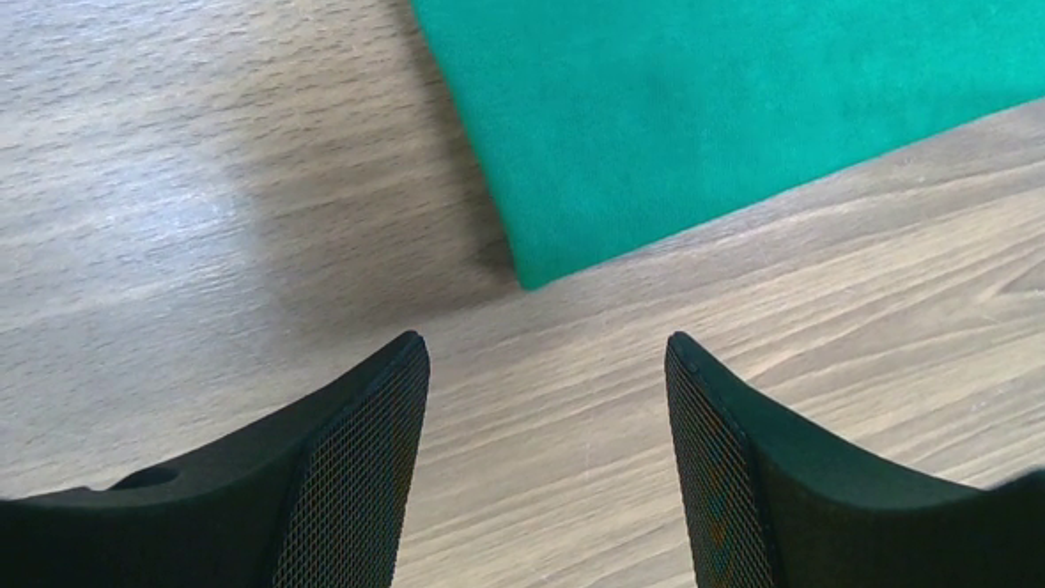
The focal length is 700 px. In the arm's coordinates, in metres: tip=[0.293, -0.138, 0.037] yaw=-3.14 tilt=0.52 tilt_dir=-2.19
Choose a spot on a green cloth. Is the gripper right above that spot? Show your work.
Green cloth: at (682, 22)
Going straight down, the gripper lands at: (514, 295)
Offset right in the picture ≈ 0.034 m
Offset up in the picture ≈ 0.064 m
Picture right, in the arm's axes = (cos(yaw), sin(yaw)) = (cos(-3.14), sin(-3.14)) = (-1.000, -0.002)
Picture up, in the arm's axes = (-sin(yaw), cos(yaw)) = (0.002, -1.000)
Move = offset right × picture right + offset up × picture up = 0.034 × (-1.000, -0.002) + 0.064 × (0.002, -1.000) = (-0.034, -0.064) m
New position = tip + move = (0.293, -0.138) + (-0.034, -0.064) = (0.259, -0.202) m
Distance to move = √((-0.034)² + (-0.064)²) = 0.072 m
Lined up (within 0.02 m)? 0.072 ≥ 0.02, so no
